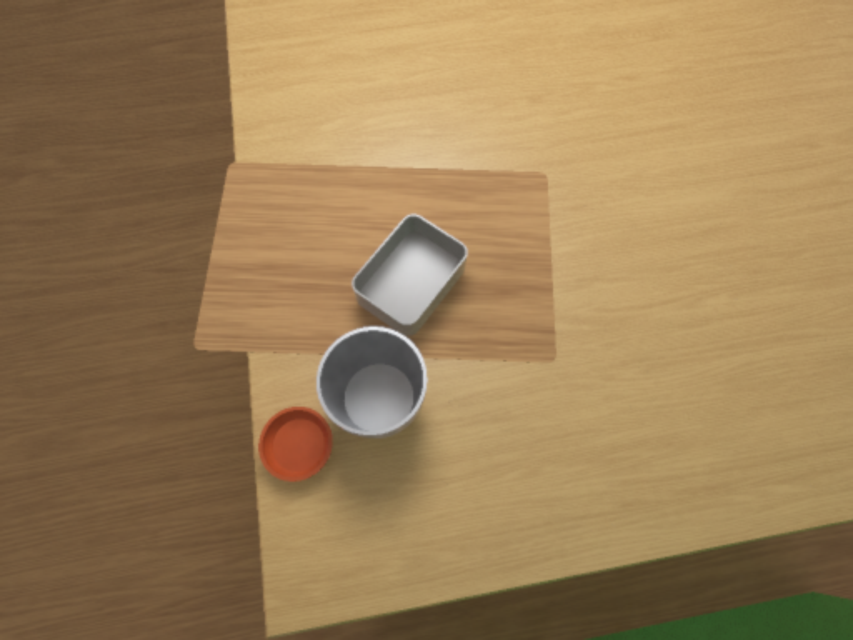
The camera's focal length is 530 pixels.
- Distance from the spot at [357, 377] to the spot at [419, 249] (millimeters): 142 millimeters
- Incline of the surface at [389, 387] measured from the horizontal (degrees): 0 deg
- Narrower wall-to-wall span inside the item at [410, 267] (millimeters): 68 millimeters
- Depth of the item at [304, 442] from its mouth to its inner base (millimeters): 12 millimeters
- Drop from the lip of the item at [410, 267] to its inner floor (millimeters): 31 millimeters
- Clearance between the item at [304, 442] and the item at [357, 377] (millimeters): 12 millimeters
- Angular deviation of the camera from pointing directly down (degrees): 20 deg
